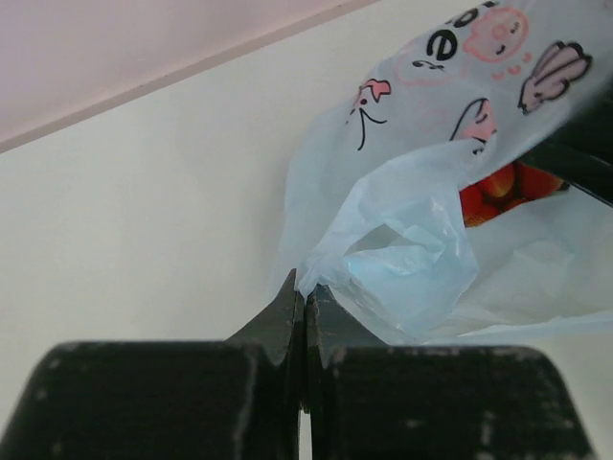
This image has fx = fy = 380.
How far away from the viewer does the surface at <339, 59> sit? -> 487 millimetres
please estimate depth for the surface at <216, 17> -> 485 millimetres
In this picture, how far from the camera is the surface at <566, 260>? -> 352 millimetres
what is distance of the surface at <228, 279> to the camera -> 404 millimetres
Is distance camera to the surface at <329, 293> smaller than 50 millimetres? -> No
